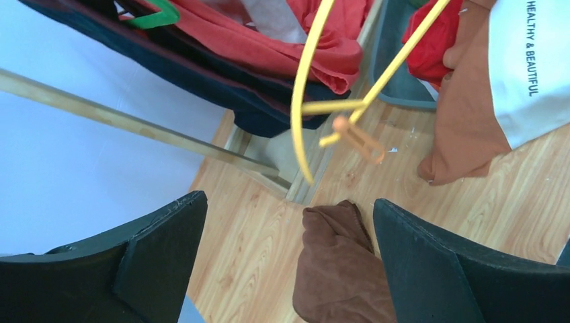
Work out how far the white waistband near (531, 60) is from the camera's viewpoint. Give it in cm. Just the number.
29.7
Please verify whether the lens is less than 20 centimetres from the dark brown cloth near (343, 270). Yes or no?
No
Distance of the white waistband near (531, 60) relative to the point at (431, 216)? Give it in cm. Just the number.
21.4
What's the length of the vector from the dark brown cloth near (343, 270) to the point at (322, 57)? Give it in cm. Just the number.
29.0
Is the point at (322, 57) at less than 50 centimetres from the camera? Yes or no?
Yes
